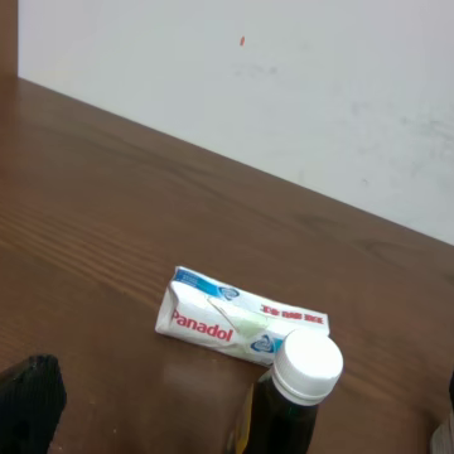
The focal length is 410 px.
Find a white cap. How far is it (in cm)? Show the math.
Location: (308, 366)
Endpoints: (290, 399), (324, 335)
Span in the image = √((324 - 290)² + (399 - 335)²) = 72 px
Physical span ≈ 3.3 cm
Depth = focal length × physical span / span in the image = 410 × 3.3 / 72 = 18.8 cm
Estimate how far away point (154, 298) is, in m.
0.348
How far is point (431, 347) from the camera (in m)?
0.398
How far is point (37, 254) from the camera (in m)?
0.353
